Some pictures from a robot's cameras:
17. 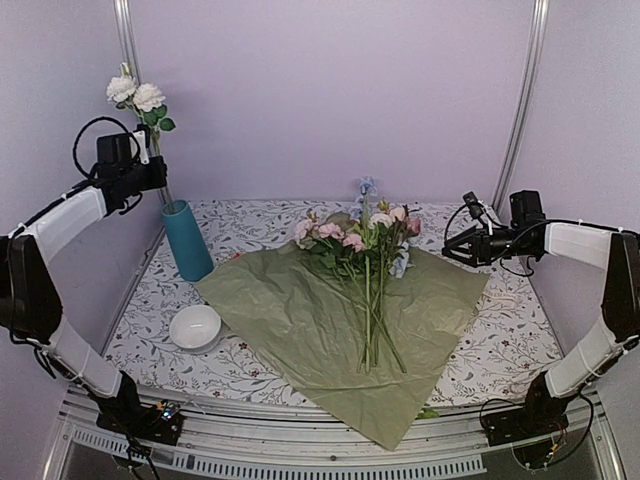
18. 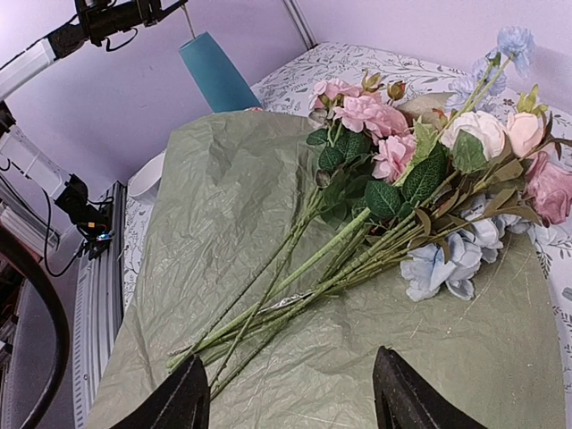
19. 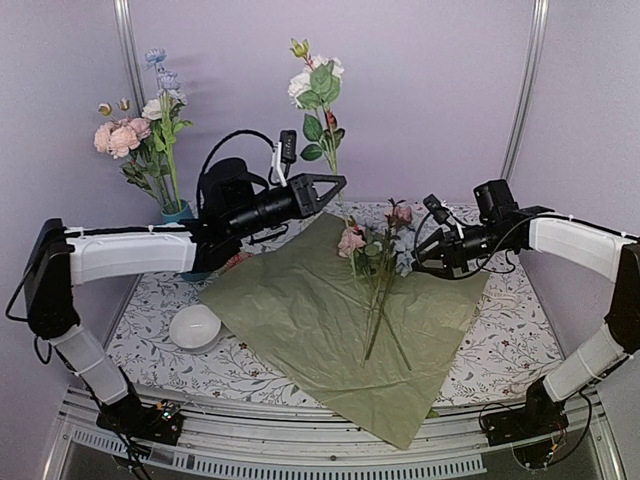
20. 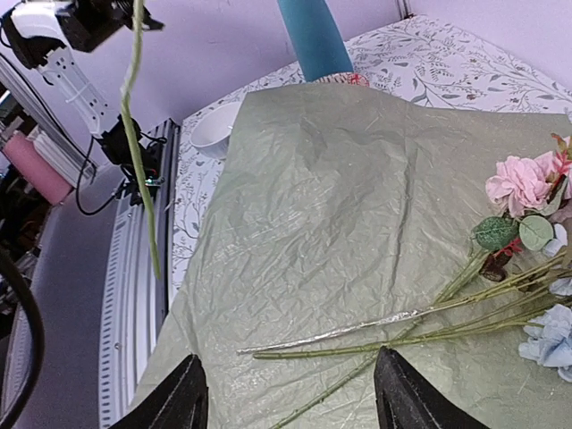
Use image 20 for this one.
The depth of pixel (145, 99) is 29 inches.
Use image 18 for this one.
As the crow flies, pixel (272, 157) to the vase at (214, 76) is 10 inches.
